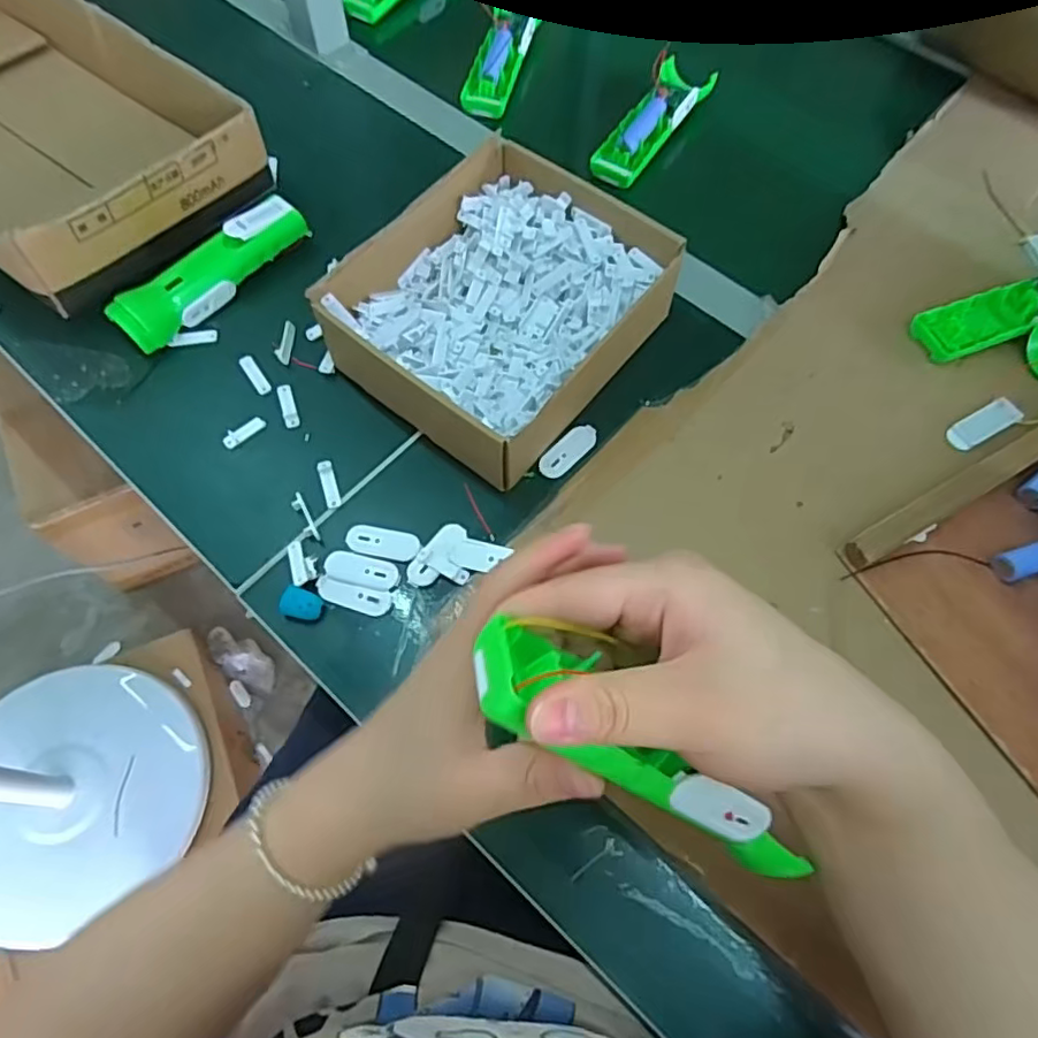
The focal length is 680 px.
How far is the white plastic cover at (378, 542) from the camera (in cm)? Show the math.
Endpoints: (345, 536), (419, 551)
Actual span ≈ 5.0 cm
Span in pixels = √((419 - 345)² + (551 - 536)²) = 76 px
Depth = focal length × actual span / span in pixels = 680 × 5.0 / 76 = 44.7 cm
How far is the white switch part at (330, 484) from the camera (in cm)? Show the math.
Endpoints: (321, 460), (334, 510)
Actual span ≈ 3.5 cm
Span in pixels = √((334 - 321)² + (510 - 460)²) = 52 px
Depth = focal length × actual span / span in pixels = 680 × 3.5 / 52 = 45.8 cm
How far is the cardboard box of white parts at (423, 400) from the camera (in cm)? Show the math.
Endpoints: (597, 187), (393, 413)
Actual span ≈ 22.5 cm
Span in pixels = √((597 - 393)² + (413 - 187)²) = 304 px
Depth = focal length × actual span / span in pixels = 680 × 22.5 / 304 = 50.3 cm
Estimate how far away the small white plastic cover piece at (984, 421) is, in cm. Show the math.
Endpoints: (947, 443), (1017, 406)
Actual span ≈ 5.6 cm
Span in pixels = √((1017 - 947)² + (443 - 406)²) = 79 px
Depth = focal length × actual span / span in pixels = 680 × 5.6 / 79 = 48.2 cm
